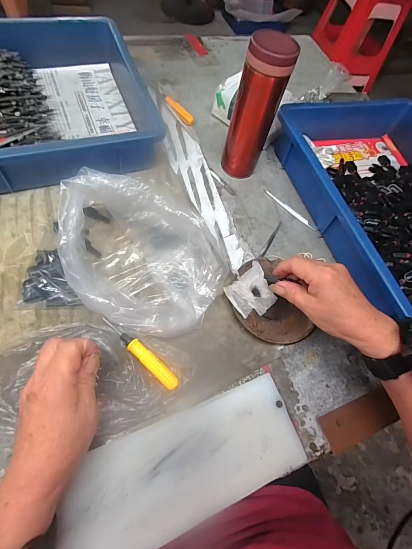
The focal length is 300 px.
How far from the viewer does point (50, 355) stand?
25.2 cm

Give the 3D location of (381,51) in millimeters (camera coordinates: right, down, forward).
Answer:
(1024, -1302, 1736)

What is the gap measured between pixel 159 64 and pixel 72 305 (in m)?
0.53

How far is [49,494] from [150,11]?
2365 millimetres

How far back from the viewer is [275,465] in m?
0.30

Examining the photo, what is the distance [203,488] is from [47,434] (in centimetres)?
15.4

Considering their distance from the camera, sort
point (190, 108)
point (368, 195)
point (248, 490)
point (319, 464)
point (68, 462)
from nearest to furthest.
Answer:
1. point (68, 462)
2. point (248, 490)
3. point (368, 195)
4. point (190, 108)
5. point (319, 464)

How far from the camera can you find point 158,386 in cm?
32.1

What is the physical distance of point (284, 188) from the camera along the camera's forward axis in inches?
19.89

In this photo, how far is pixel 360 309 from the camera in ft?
0.96

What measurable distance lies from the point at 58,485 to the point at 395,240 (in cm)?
46.6

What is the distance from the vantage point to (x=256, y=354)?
36.1 cm

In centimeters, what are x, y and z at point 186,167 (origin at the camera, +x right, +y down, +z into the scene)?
(-3.1, -17.4, 48.3)

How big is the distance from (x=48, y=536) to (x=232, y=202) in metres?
0.43

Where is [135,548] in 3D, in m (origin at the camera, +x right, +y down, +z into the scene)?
(-0.060, 0.236, 0.256)

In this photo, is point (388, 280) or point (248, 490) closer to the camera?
point (248, 490)

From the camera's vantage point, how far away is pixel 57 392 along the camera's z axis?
22.9 cm

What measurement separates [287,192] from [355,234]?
159mm

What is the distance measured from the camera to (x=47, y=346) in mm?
257

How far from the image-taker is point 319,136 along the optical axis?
571 millimetres

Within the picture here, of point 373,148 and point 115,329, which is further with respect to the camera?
point 373,148

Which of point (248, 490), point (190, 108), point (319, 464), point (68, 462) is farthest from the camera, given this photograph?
point (319, 464)
